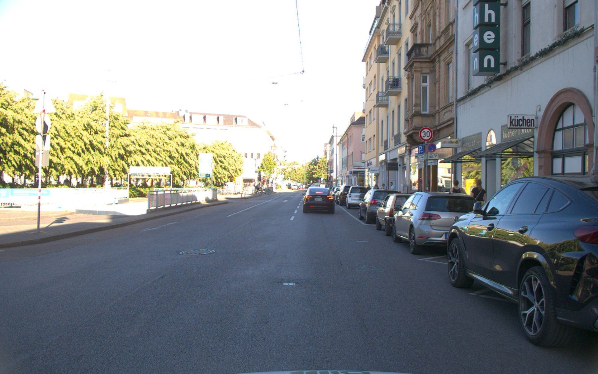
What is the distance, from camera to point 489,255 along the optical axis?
6483 millimetres

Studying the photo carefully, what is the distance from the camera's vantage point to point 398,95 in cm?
4010

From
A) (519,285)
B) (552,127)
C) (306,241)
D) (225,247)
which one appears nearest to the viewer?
(519,285)

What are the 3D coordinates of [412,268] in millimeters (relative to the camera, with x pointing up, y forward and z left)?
(-1506, 9371, -2025)

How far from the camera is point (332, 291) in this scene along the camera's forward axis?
7151mm

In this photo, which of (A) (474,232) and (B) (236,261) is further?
(B) (236,261)

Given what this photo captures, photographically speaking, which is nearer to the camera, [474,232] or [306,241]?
[474,232]

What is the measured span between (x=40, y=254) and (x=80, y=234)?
494 centimetres

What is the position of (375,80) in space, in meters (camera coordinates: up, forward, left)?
(11.04, 56.41, -8.00)

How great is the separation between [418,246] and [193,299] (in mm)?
6652

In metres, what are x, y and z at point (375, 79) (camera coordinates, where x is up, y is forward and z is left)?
(11.21, 56.44, -7.98)

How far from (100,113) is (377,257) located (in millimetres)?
39026

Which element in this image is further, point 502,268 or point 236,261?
point 236,261

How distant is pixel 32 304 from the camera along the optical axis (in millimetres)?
6241

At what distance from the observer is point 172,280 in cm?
782

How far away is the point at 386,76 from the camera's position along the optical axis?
154 ft

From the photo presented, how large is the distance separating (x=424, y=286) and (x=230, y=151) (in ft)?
210

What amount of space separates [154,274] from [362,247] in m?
5.71

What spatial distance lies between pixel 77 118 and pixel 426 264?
1519 inches

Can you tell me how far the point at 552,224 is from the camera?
16.6ft

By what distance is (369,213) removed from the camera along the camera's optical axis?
72.1ft

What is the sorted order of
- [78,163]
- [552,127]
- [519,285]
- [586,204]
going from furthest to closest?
[78,163] > [552,127] > [519,285] > [586,204]

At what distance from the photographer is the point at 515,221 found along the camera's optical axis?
5.78 m
